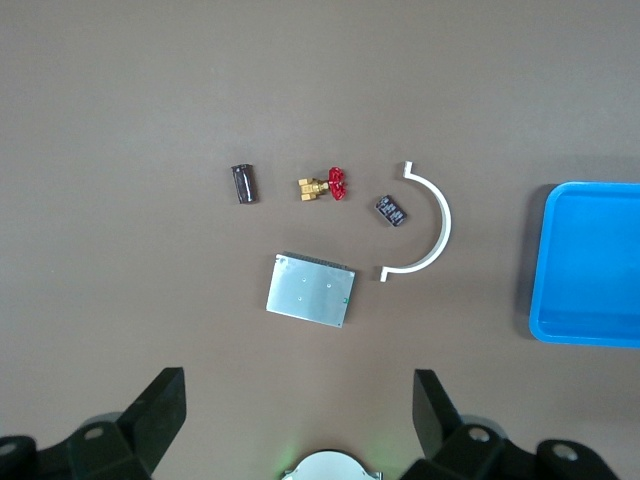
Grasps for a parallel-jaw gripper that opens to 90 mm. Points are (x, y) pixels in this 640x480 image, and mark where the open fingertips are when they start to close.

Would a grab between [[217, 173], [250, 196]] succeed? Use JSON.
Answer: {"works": false, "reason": "finger_hits_object"}

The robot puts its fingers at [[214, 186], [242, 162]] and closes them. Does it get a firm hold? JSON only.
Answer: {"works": false, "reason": "slips"}

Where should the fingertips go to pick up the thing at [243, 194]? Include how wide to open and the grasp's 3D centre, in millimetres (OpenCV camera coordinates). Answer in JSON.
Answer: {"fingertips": [[232, 186], [258, 180]], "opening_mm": 45, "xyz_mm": [-129, -100, 645]}

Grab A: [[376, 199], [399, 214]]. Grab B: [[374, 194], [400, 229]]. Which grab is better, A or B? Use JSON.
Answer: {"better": "B", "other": "finger_hits_object"}

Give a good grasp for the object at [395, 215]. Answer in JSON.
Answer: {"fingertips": [[379, 220], [400, 199]]}

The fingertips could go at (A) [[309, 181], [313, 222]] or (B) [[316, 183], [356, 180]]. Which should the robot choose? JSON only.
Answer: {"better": "B", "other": "misses"}

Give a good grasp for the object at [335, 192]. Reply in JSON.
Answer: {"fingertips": [[323, 185], [349, 181]]}

